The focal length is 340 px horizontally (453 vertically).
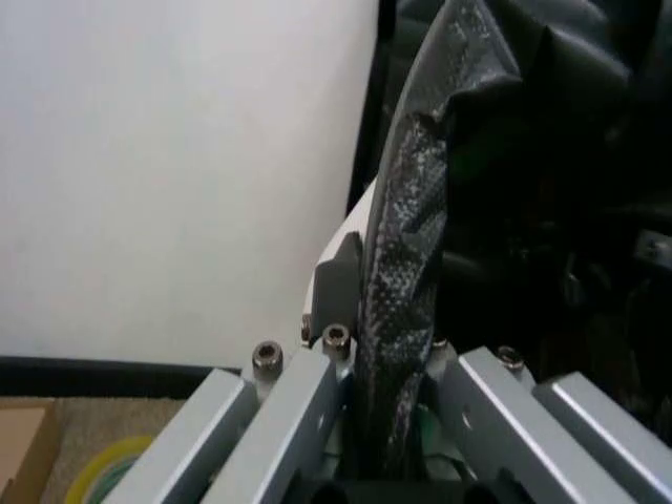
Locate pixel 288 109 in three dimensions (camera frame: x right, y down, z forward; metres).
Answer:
(-0.050, -0.116, 0.367)

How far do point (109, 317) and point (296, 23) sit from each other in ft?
1.182

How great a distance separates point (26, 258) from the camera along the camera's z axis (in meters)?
0.393

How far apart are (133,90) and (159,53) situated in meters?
0.040

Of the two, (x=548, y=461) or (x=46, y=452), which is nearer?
(x=548, y=461)

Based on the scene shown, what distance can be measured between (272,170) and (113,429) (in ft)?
1.137

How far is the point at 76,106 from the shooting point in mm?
337

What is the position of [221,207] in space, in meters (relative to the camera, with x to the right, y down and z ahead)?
(-0.134, -0.041, 0.400)

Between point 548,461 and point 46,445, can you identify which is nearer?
point 548,461

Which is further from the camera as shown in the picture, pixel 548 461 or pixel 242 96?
pixel 242 96

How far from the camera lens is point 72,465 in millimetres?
421

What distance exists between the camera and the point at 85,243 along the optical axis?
395mm

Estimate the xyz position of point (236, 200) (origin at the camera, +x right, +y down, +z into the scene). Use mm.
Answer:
(-115, -47, 399)

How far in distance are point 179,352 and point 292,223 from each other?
21.9 cm

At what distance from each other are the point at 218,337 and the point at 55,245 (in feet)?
0.676

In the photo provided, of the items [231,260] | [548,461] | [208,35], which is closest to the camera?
[548,461]

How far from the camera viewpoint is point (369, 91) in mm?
364

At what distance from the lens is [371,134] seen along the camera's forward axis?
1.179ft

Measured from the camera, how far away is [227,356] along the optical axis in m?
0.491

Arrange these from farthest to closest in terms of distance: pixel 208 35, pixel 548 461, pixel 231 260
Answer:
1. pixel 231 260
2. pixel 208 35
3. pixel 548 461

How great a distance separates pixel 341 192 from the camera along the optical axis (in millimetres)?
414

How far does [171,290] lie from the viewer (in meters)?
0.435

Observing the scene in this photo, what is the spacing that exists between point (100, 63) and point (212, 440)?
36.5 cm
